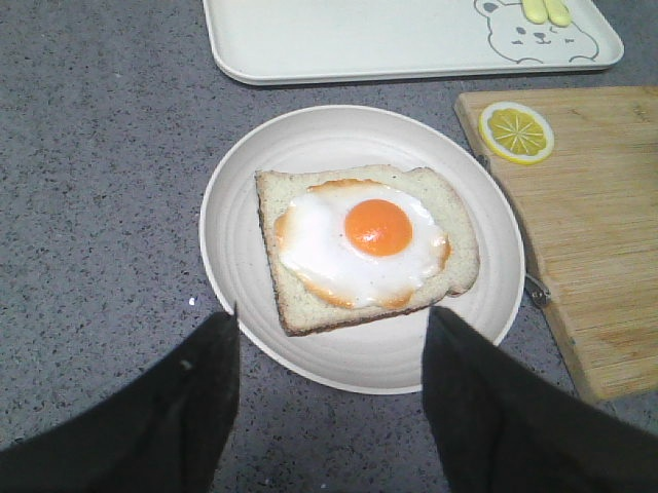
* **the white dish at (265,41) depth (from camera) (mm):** 410
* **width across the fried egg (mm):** 90
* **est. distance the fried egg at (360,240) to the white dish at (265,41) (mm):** 206
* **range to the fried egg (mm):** 298
